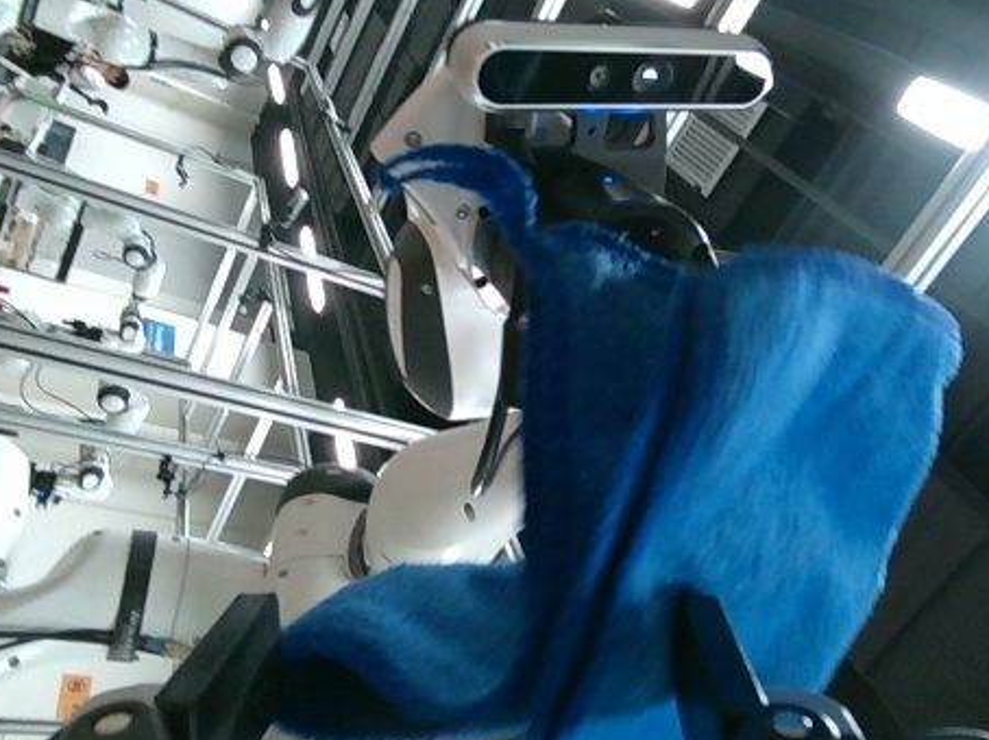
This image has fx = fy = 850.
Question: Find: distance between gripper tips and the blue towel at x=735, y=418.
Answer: around 0.07 meters

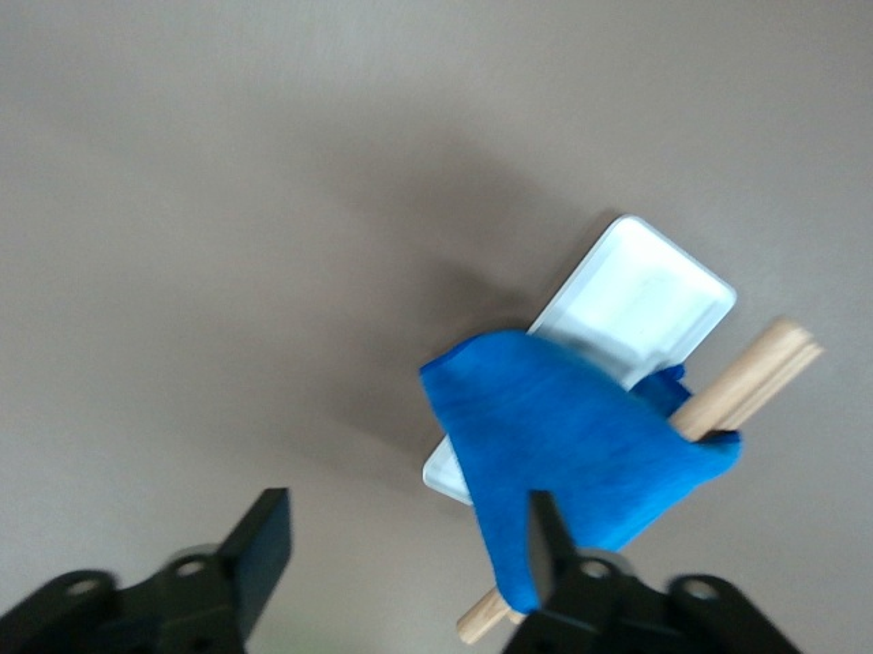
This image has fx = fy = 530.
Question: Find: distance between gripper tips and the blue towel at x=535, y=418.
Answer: around 0.16 meters

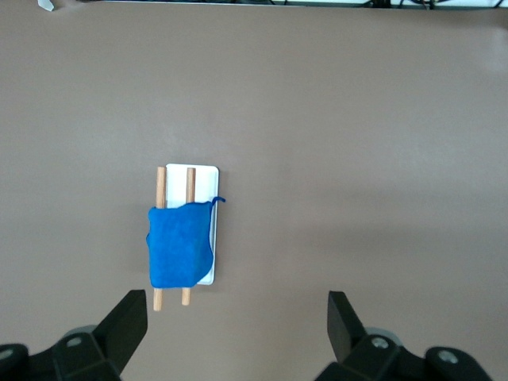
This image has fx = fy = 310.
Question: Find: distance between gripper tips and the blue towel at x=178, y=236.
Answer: around 0.36 meters

